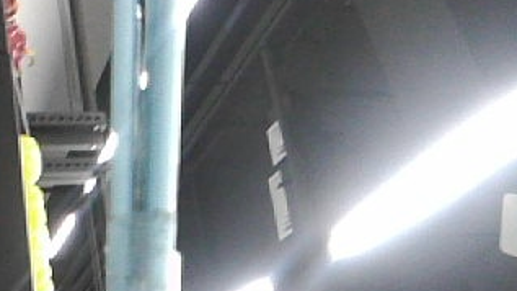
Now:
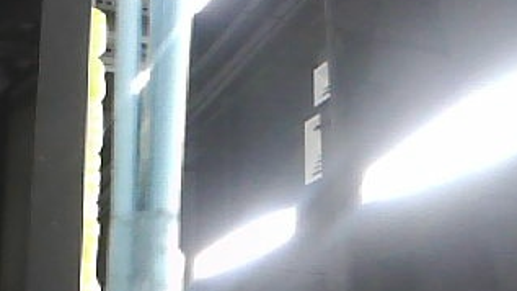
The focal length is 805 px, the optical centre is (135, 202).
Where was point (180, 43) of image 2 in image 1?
moved
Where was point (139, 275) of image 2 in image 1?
moved
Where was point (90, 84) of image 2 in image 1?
[29, 213]
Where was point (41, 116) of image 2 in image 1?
out of view
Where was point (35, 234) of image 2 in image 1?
out of view
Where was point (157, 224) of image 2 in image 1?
moved
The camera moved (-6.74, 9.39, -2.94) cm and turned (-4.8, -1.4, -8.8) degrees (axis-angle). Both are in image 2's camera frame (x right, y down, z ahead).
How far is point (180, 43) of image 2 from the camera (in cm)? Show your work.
In image 1: it moved, so can't triangulate
Estimated depth ≈ 11.6 cm
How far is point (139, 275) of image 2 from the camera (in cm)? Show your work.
In image 1: it moved, so can't triangulate
Estimated depth ≈ 11.0 cm
